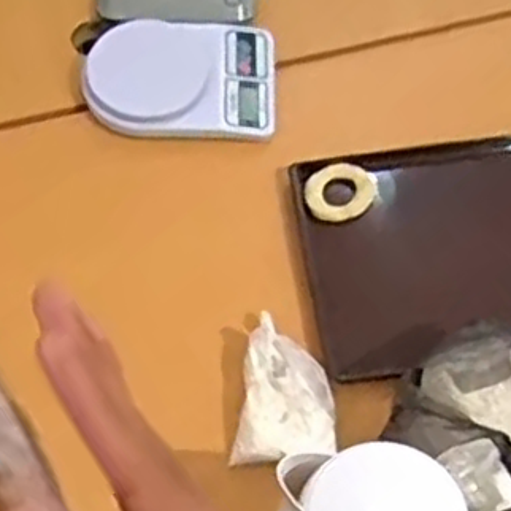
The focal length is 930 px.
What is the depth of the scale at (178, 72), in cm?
98.0
